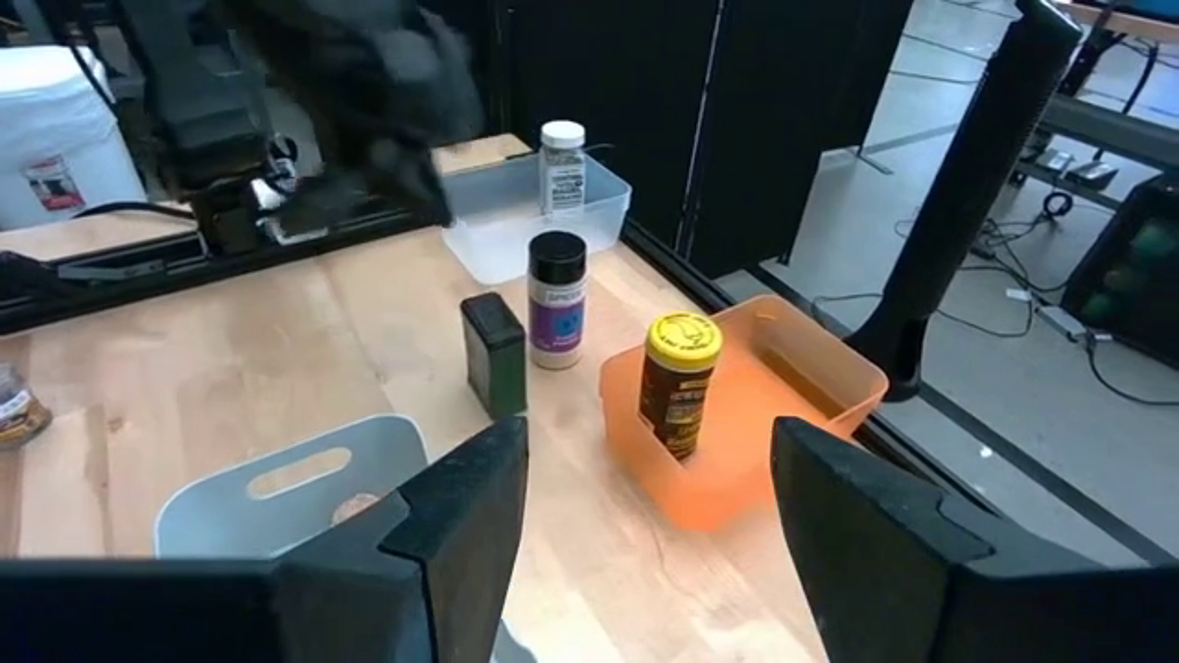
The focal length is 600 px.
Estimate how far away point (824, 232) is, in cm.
237.1
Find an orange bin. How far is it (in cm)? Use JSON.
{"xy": [811, 376], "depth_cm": 48.5}
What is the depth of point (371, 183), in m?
0.364
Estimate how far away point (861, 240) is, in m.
2.353
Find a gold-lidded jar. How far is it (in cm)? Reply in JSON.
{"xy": [680, 385], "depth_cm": 38.8}
